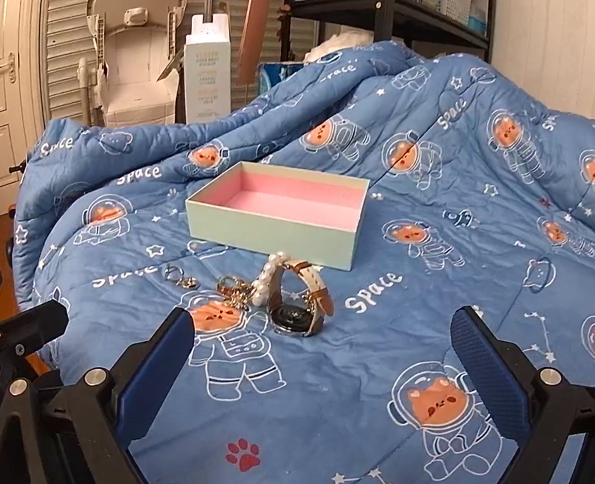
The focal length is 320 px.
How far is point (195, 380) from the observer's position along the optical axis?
20.5 cm

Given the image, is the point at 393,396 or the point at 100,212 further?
the point at 100,212

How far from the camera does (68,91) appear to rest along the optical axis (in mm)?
1079

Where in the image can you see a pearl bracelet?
[269,273]

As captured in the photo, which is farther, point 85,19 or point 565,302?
point 85,19

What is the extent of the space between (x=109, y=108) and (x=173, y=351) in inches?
54.38

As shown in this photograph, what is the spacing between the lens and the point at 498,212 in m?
0.432

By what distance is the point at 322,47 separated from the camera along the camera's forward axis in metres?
0.827

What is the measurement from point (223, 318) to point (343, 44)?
2.778ft

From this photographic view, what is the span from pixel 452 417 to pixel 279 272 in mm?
184

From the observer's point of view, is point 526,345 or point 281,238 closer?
point 526,345

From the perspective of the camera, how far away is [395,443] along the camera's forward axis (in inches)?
6.80

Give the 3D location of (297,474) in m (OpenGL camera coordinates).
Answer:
(-0.003, -0.138, -0.152)

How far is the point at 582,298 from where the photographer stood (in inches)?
10.15

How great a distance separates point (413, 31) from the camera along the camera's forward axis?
1026 mm

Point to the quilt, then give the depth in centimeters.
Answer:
[503,246], 37.3 centimeters

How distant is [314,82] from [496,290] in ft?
1.699

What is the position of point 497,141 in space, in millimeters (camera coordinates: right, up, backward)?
(338, 166, -445)

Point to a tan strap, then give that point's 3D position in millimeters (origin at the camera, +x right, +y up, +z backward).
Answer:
[303, 310], at (5, -62, -283)

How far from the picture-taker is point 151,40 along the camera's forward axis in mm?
1159
